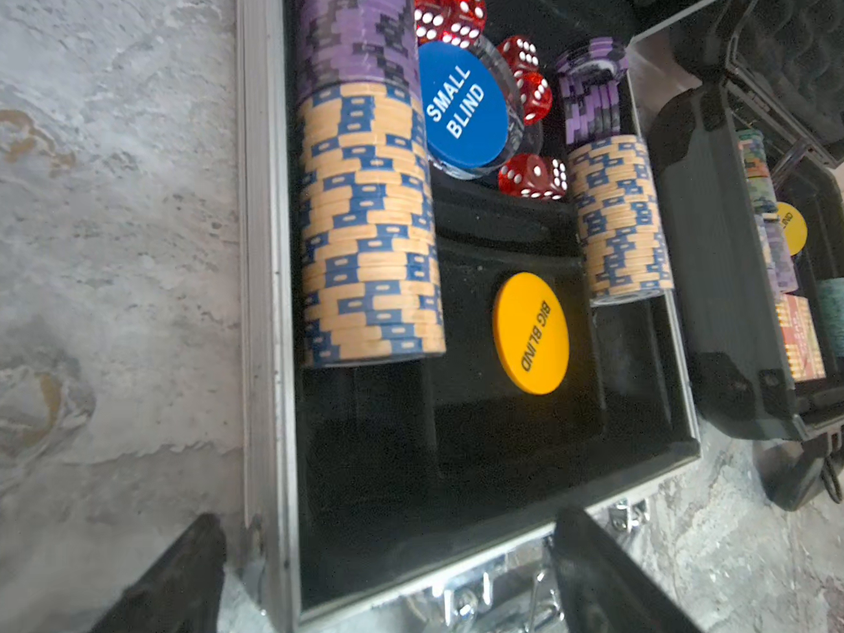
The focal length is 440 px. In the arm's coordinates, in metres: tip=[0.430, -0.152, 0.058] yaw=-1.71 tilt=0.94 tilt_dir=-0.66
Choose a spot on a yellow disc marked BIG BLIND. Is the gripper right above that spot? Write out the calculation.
Yellow disc marked BIG BLIND: at (529, 322)
Spot straight below the gripper: (312, 502)
Error right in the picture ≈ 0.089 m
Error up in the picture ≈ 0.059 m
Picture right, in the arm's axes = (cos(yaw), sin(yaw)) = (cos(-1.71), sin(-1.71)) = (-0.139, -0.990)
Picture up, in the arm's axes = (-sin(yaw), cos(yaw)) = (0.990, -0.139)
Move = error right * picture right + error up * picture up = 0.089 * (-0.139, -0.990) + 0.059 * (0.990, -0.139) = (0.046, -0.096) m
Target = tip + move = (0.430, -0.152) + (0.046, -0.096) = (0.476, -0.248) m
Length of the move = sqrt(0.046^2 + (-0.096)^2) = 0.106 m
Lined up (within 0.02 m)? 0.106 >= 0.02, so no
